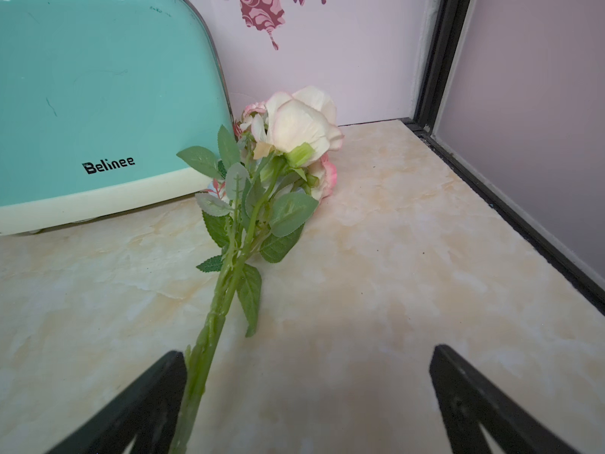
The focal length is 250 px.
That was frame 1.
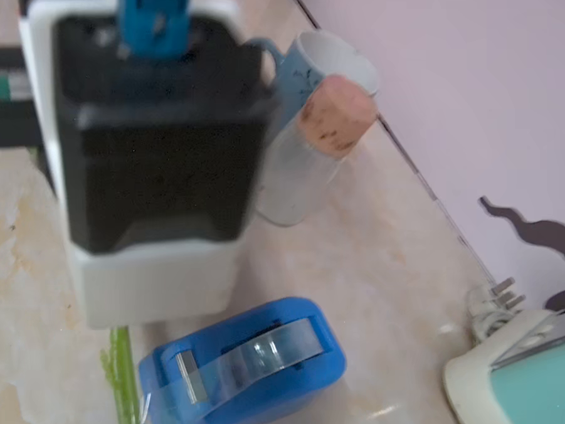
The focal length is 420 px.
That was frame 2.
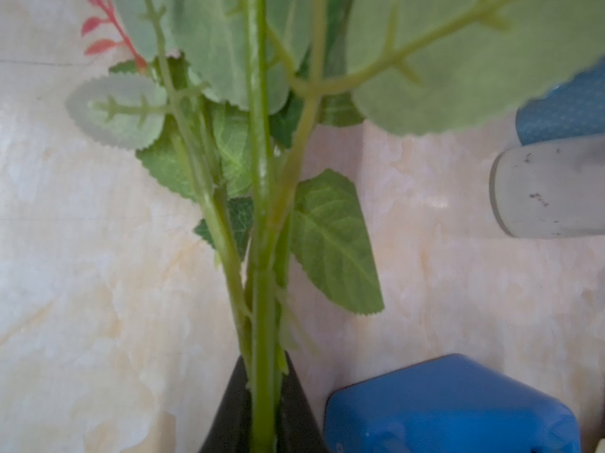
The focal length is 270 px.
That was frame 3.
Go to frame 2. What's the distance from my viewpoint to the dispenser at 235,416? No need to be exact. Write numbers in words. Nine inches
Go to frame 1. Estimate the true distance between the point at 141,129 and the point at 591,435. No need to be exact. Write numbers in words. Fifteen inches
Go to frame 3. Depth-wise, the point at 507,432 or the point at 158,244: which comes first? The point at 158,244
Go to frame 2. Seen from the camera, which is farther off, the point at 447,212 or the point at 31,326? The point at 447,212
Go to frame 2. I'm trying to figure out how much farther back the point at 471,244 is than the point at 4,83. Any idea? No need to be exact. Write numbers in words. Eighteen inches
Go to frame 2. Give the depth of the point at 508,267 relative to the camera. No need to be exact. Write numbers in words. Twenty-two inches
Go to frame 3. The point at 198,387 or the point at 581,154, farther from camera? The point at 581,154
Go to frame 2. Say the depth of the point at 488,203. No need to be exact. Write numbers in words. Twenty-two inches
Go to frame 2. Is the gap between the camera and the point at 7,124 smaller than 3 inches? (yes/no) No
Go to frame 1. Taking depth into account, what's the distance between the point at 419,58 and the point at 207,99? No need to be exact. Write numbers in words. Fifteen inches
